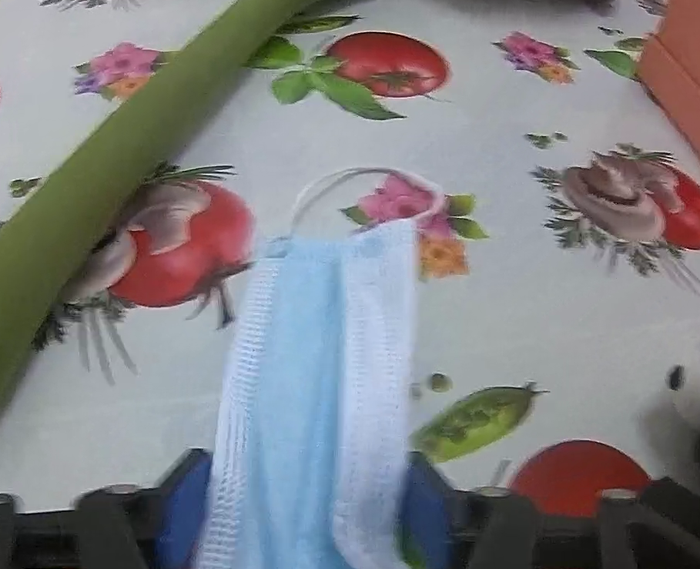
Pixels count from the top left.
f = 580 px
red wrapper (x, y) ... Not in the image
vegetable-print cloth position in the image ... (502, 1)
